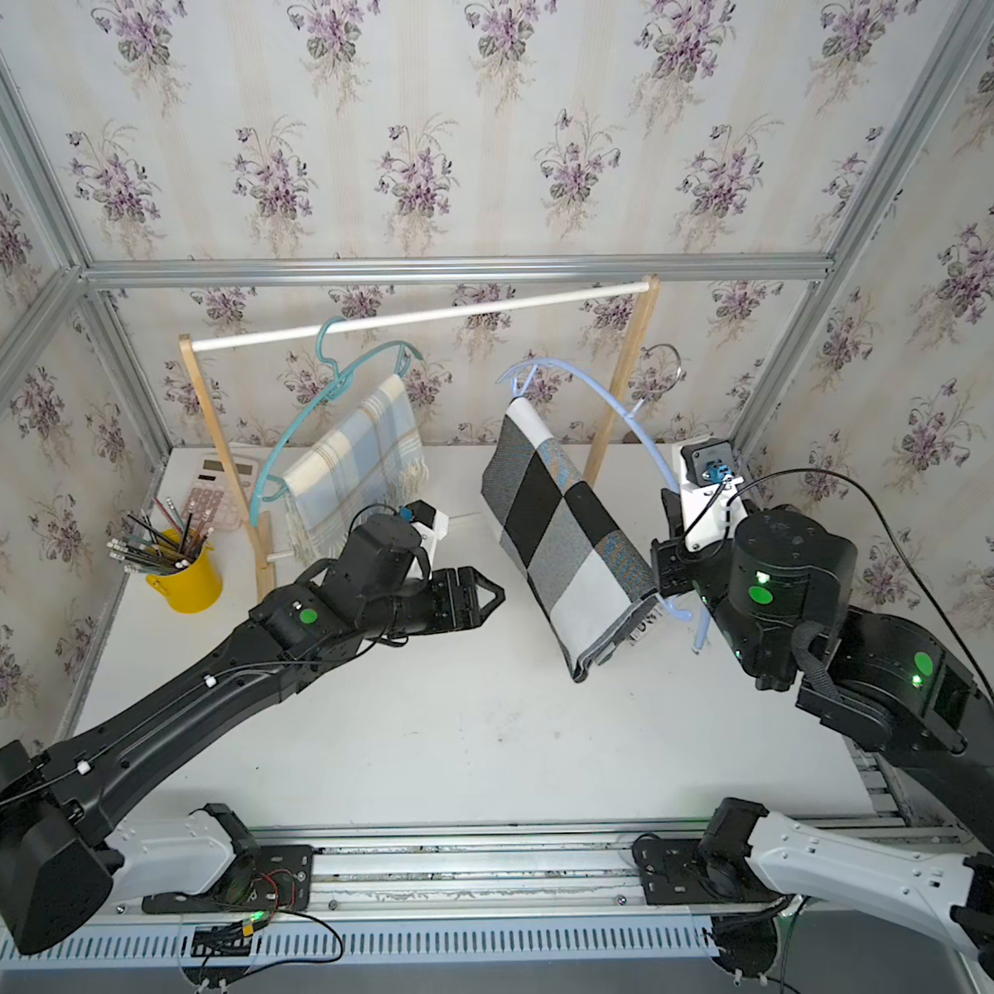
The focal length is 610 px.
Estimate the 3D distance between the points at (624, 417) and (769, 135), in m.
0.554
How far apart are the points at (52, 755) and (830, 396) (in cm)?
116.5
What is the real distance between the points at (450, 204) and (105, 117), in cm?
48.6
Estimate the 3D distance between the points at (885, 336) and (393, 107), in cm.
78.5
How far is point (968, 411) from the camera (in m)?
0.776
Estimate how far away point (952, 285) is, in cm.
79.4
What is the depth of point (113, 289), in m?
0.998
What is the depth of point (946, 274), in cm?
79.6
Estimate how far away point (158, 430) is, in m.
1.207
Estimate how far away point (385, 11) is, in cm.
74.4
